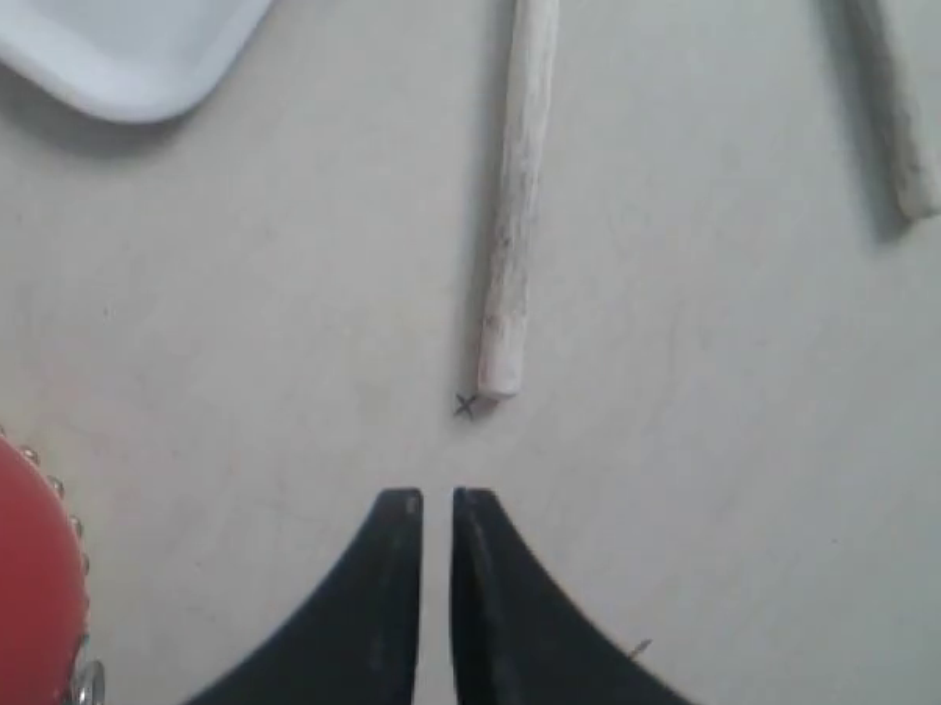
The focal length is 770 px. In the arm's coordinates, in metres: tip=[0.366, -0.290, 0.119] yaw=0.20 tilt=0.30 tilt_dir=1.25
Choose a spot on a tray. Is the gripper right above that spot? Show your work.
Tray: pixel (125, 61)
Spot straight below the gripper: (381, 398)
Gap right in the image ≈ -0.074 m
Gap up in the image ≈ 0.101 m
Image right, in the arm's axes = (cos(yaw), sin(yaw)) = (cos(0.20), sin(0.20)) = (0.980, 0.199)
Image up, in the arm's axes = (-sin(yaw), cos(yaw)) = (-0.199, 0.980)
Move = gap right × image right + gap up × image up = -0.074 × (0.980, 0.199) + 0.101 × (-0.199, 0.980) = (-0.093, 0.084) m
Goal = tip + move = (0.366, -0.290) + (-0.093, 0.084) = (0.273, -0.206) m
Length of the move = √((-0.093)² + 0.084²) = 0.125 m
Lined up (within 0.02 m)? 0.125 ≥ 0.02, so no
